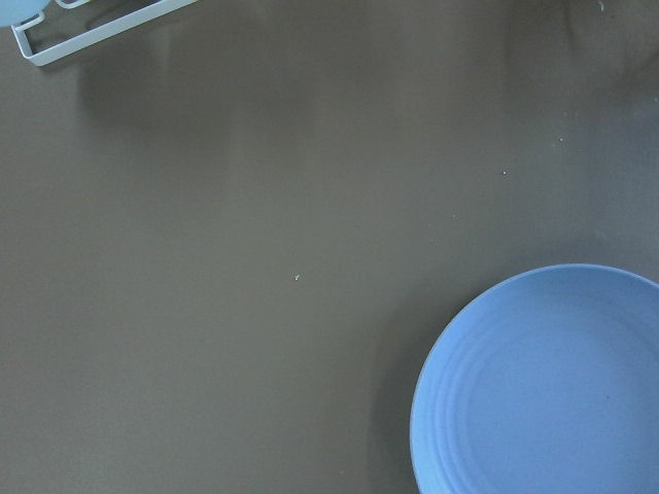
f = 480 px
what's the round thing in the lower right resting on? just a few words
a plain grey-brown surface
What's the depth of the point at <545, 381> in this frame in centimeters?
about 34.5 cm
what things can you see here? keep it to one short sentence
there's a round blue dish at the lower right and part of a white rack with something light blue at the top left, all on a grey-brown surface.
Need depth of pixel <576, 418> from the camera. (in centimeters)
about 34.3 cm
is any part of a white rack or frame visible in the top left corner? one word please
yes
